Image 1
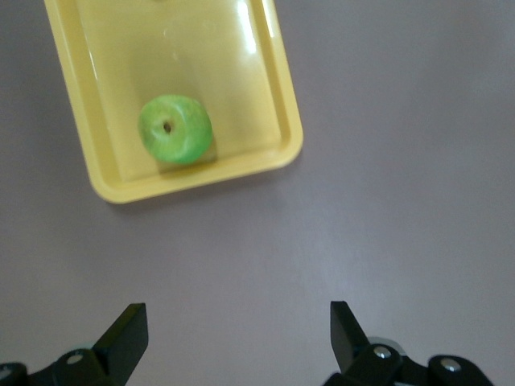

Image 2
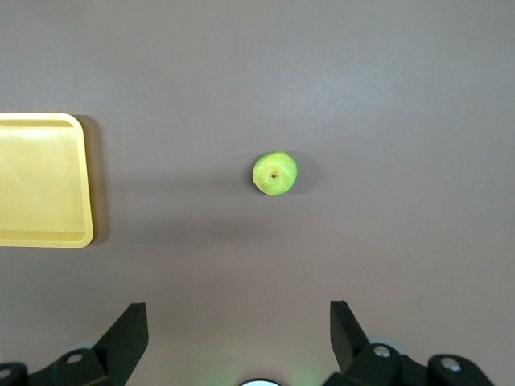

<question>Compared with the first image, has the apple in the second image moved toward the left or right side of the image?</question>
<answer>right</answer>
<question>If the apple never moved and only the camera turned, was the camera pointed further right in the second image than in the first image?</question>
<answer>no</answer>
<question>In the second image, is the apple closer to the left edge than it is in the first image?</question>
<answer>no</answer>
